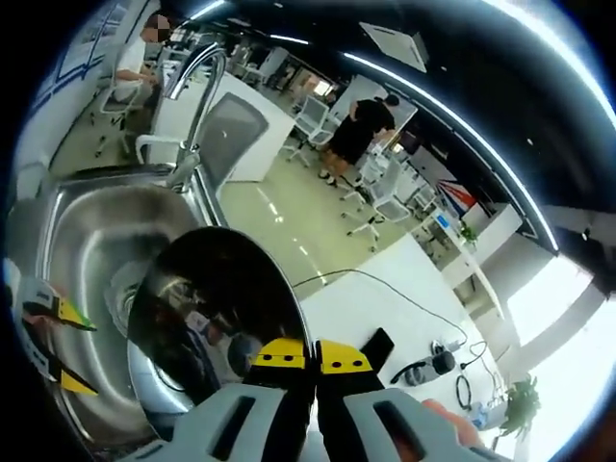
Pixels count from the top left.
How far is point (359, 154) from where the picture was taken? That's 272.1 cm.
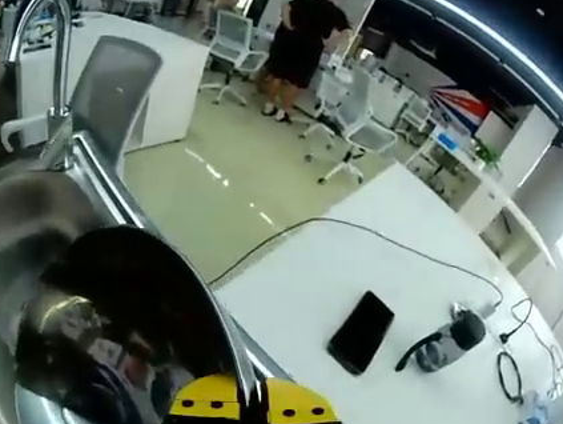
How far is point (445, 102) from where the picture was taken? That's 384.5 cm.
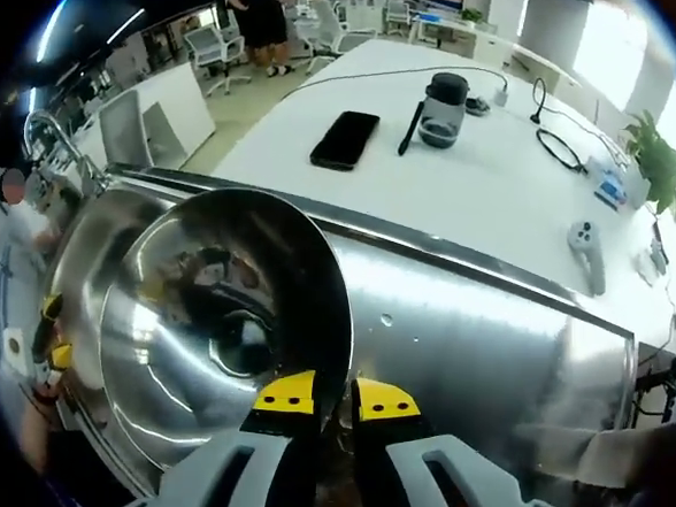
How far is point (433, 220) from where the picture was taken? That's 30.2 cm.
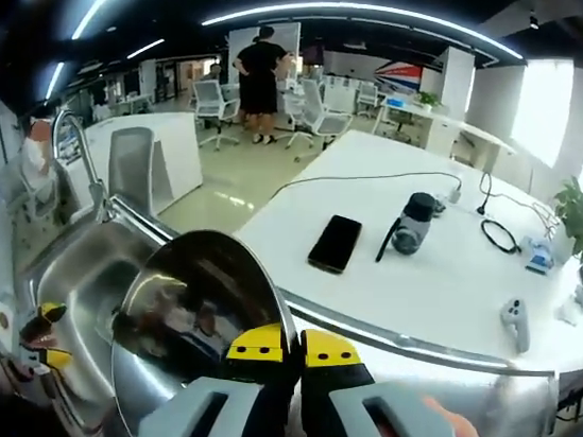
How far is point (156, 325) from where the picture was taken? That's 17.0 cm.
